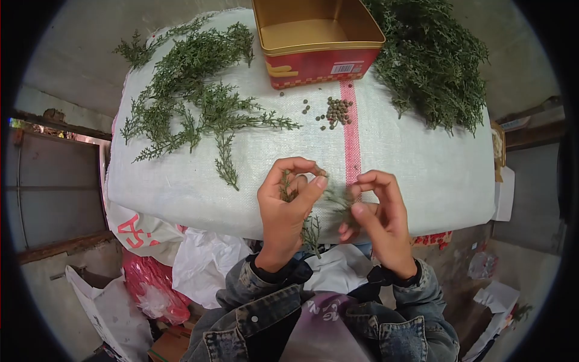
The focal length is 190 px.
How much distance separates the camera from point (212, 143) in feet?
1.03

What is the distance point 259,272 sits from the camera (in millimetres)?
259

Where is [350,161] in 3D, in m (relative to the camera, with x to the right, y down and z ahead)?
(0.106, -0.027, 0.308)

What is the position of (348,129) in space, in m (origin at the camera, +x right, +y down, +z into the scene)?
(0.105, -0.084, 0.310)

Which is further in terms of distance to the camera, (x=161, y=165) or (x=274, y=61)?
(x=161, y=165)

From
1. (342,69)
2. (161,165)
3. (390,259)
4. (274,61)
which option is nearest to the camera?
(390,259)

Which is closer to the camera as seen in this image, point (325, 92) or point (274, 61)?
point (274, 61)

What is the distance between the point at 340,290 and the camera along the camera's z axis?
0.37m

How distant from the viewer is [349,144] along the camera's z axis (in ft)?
1.01

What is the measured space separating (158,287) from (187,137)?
112.5 cm

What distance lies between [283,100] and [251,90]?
0.07m

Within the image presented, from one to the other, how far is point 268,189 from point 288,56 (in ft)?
0.60

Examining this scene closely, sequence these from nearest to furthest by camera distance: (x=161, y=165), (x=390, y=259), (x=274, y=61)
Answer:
1. (x=390, y=259)
2. (x=274, y=61)
3. (x=161, y=165)

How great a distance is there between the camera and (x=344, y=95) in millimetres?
312

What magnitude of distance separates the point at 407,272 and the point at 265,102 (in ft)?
1.20

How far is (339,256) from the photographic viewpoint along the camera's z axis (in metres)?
0.38

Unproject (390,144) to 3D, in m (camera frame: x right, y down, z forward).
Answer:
(0.190, -0.061, 0.306)

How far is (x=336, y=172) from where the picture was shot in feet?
1.01

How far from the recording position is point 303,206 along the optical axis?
209 millimetres

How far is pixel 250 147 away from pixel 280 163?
0.09 meters

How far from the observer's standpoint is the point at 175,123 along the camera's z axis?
12.36 inches

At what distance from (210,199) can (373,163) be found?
0.30 meters
